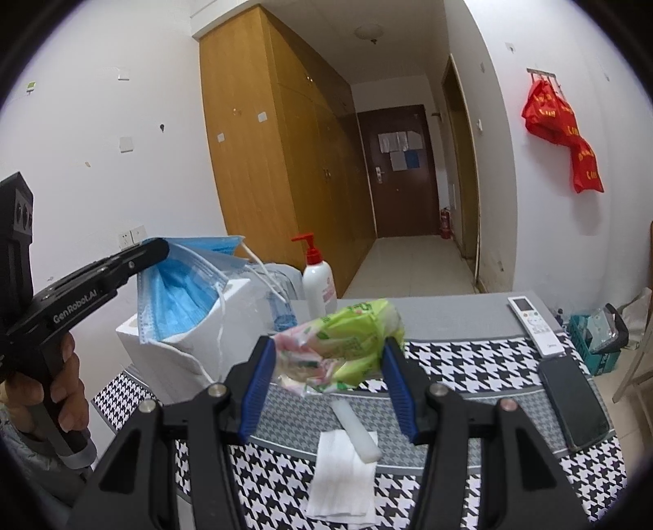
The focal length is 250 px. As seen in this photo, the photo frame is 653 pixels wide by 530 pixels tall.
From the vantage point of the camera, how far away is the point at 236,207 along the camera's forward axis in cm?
162.6

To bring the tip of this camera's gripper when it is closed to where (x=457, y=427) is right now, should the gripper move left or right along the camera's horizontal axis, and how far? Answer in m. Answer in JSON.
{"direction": "right", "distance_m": 0.036}

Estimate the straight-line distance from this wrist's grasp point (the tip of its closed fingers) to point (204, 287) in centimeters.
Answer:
11.3

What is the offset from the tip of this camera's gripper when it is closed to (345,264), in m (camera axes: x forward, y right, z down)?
(2.294, 0.180, -0.164)

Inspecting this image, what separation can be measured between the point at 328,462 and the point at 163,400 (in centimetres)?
29.3

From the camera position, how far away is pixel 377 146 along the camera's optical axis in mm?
3382

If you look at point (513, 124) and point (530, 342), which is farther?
point (513, 124)

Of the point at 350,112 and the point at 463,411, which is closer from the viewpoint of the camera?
the point at 463,411

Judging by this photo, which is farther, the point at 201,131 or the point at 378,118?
the point at 378,118

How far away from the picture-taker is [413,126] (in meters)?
3.06

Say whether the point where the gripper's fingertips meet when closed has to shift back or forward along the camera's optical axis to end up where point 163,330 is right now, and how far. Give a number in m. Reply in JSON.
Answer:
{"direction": "forward", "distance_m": 0.024}

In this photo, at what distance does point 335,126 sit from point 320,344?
8.886 feet

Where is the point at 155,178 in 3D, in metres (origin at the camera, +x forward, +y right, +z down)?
(1.118, -0.998, -0.574)

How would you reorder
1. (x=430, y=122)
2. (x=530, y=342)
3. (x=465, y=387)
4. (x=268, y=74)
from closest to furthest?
1. (x=465, y=387)
2. (x=530, y=342)
3. (x=268, y=74)
4. (x=430, y=122)

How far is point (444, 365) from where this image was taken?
338 millimetres

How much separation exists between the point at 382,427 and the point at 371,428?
1.4 cm

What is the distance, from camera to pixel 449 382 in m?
0.30

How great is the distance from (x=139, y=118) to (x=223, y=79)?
26.42 inches

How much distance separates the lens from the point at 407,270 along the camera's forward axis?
2.58m

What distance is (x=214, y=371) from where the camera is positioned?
27.2 cm

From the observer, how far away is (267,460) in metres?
0.24

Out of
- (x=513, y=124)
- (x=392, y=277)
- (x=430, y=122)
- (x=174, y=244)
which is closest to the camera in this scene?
(x=174, y=244)

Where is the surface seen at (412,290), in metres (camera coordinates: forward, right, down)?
(2.155, 0.760, 0.120)

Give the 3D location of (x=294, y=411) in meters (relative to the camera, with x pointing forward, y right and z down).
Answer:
(0.317, -0.046, 0.190)

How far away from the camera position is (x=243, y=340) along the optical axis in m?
0.34

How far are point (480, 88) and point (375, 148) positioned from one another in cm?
255.4

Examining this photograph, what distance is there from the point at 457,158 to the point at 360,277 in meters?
1.70
